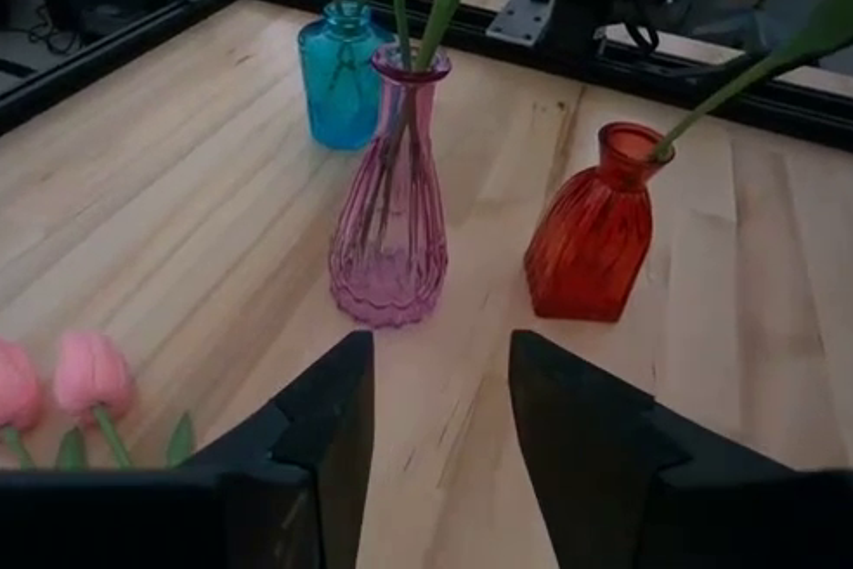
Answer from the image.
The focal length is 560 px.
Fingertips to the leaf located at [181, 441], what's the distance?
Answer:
Approx. 0.198 m
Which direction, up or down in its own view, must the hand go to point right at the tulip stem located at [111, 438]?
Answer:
Down
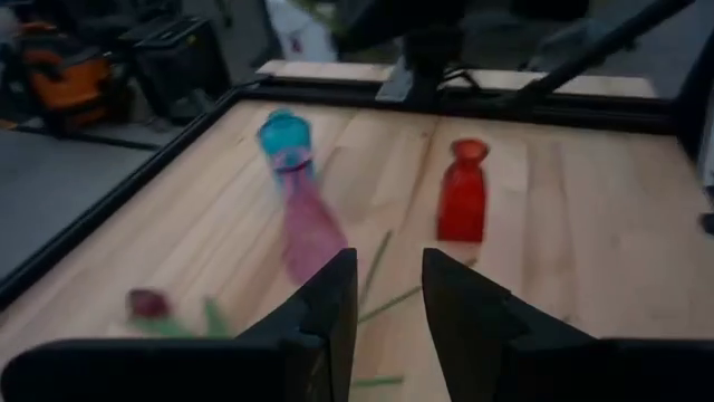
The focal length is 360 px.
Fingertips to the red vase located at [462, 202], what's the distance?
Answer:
Approx. 0.281 m
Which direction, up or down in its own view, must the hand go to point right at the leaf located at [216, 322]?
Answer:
Down
